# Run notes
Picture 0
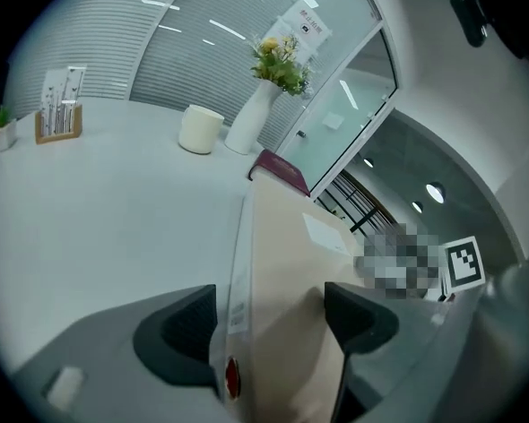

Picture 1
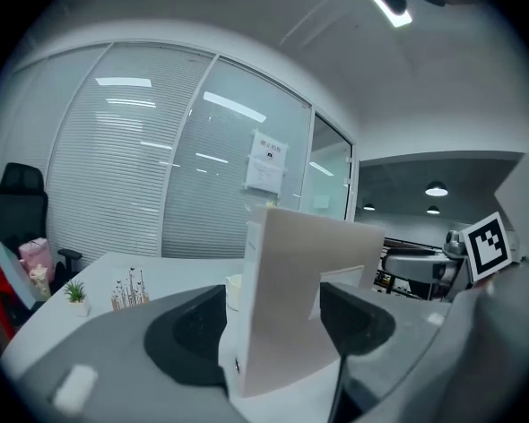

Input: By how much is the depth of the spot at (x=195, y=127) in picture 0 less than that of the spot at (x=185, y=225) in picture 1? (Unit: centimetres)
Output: 60.1 centimetres.
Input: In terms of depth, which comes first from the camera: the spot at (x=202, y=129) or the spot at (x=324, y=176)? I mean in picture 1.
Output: The spot at (x=202, y=129).
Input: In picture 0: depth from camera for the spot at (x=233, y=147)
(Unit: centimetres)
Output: 40.2 centimetres.
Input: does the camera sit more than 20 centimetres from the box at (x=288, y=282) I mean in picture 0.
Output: No.
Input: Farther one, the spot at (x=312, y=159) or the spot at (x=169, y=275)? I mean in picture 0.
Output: The spot at (x=312, y=159).
